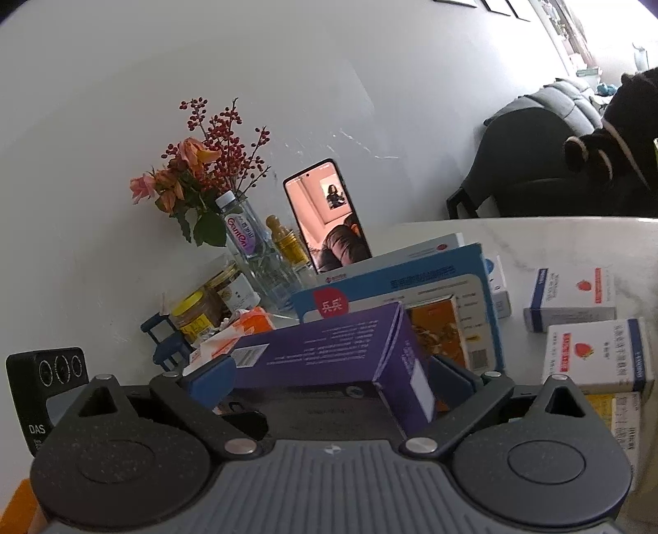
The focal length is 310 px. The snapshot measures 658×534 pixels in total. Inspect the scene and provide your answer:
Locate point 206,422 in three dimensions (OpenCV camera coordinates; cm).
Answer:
(-3.0, 3.4, 6.5)

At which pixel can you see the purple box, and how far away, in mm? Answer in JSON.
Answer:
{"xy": [329, 349], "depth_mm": 164}

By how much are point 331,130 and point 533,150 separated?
675mm

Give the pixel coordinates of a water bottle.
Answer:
(241, 230)

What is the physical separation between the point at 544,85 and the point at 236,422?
2686mm

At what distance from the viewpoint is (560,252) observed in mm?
286

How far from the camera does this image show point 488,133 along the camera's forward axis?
2.914 ft

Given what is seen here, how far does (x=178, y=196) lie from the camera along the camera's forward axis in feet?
1.486

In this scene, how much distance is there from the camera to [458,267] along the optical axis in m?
0.209

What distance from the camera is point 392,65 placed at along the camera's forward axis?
0.812m

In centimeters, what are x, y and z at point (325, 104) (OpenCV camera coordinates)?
(-1.7, -47.6, 71.2)

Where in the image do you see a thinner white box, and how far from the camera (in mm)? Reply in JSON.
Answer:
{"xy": [412, 250], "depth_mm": 244}

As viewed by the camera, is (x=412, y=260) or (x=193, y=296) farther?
(x=193, y=296)

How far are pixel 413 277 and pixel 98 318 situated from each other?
2.025ft

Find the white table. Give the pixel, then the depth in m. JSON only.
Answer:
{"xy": [555, 242], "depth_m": 0.304}

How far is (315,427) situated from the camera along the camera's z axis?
0.537 ft

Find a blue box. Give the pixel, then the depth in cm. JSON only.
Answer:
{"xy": [395, 288], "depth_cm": 23.5}

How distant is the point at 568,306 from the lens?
191mm

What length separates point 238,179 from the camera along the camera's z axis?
1.716ft

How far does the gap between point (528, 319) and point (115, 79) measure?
0.860 meters

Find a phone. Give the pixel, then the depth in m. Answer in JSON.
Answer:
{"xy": [327, 216], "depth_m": 0.362}

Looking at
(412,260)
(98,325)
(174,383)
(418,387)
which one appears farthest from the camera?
(98,325)

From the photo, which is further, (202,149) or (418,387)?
(202,149)
